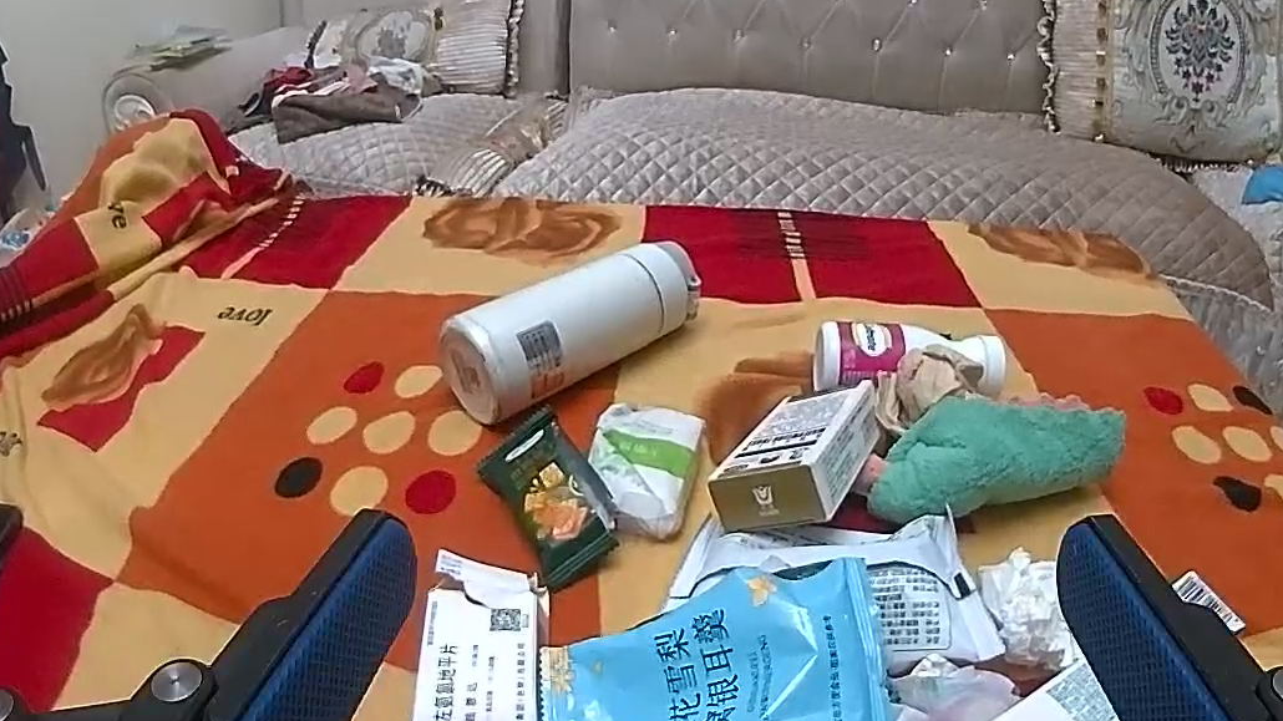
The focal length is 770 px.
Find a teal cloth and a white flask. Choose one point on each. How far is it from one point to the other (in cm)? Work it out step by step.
Teal cloth: pixel (998, 453), depth ≈ 32.8 cm
White flask: pixel (568, 348), depth ≈ 42.1 cm
Gap in the image plane ≈ 21.6 cm
Depth gap = 42.1 - 32.8 = 9.3 cm
Distance = √(gap in the image plane² + depth gap²) = √(21.6² + 9.3²) = 23.5 cm
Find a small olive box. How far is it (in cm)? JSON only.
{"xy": [792, 460], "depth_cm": 31.3}
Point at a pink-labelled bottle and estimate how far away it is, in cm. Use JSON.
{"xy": [894, 343], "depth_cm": 42.0}
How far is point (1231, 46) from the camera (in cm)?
135.5
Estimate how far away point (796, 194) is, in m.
1.209
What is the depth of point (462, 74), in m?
1.670
